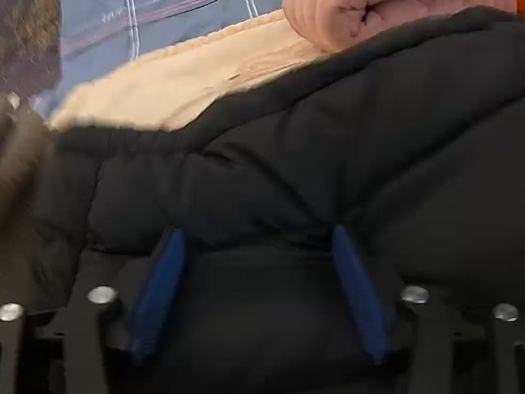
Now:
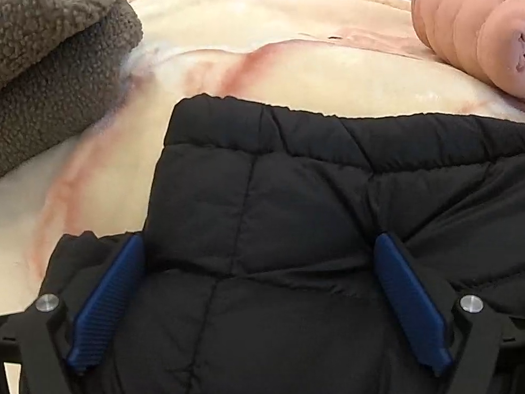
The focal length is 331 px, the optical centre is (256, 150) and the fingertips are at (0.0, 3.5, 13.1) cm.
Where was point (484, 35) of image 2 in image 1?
[318, 23]
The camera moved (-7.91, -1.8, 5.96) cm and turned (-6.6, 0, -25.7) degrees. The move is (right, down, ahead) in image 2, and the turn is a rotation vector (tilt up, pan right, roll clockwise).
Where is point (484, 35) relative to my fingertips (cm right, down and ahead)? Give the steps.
In image 1: (318, 23)
Lens distortion: too large to triangulate
Estimated depth ≈ 21.1 cm
Right of the camera ≈ 18.7 cm
Down from the camera ≈ -9.3 cm
Offset = (right, down, depth) - fingertips = (18.7, -9.3, 21.1) - (0.0, 3.5, 13.1) = (18.7, -12.8, 8.0) cm
If I closed now, would that point be between the fingertips? no
